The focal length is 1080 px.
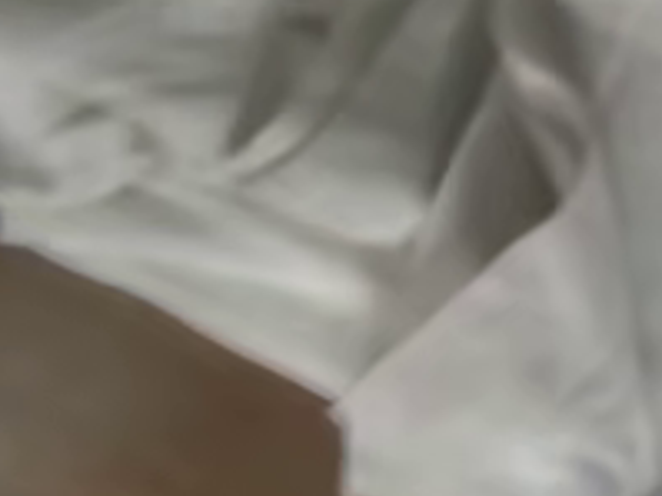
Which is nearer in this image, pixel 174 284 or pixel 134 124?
pixel 134 124

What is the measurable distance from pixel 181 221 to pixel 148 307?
45 mm

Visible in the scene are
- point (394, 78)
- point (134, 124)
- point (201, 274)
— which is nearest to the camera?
point (394, 78)

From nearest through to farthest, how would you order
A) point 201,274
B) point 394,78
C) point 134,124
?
point 394,78, point 134,124, point 201,274

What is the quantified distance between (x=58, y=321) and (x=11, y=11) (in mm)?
96

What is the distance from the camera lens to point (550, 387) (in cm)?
18.2

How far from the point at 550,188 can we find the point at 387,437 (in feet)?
0.187

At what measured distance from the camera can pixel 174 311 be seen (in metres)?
0.257

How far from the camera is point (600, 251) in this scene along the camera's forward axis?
0.172 metres

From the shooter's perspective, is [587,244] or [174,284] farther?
[174,284]

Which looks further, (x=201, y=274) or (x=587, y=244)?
(x=201, y=274)

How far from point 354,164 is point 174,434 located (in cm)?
12.9

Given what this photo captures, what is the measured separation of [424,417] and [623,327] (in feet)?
0.132

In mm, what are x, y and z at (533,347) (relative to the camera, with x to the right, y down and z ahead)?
(34, 17, 181)

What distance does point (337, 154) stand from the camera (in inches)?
7.26

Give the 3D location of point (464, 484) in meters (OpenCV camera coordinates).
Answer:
(0.025, 0.043, 0.201)

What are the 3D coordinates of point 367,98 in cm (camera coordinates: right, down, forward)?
(0.7, -2.6, 18.5)

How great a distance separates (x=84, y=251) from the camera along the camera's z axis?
25.2 centimetres

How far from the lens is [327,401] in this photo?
263 millimetres

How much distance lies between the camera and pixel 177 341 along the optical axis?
0.275 metres

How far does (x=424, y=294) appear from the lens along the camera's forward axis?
0.189 metres

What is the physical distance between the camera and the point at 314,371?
25.5 cm
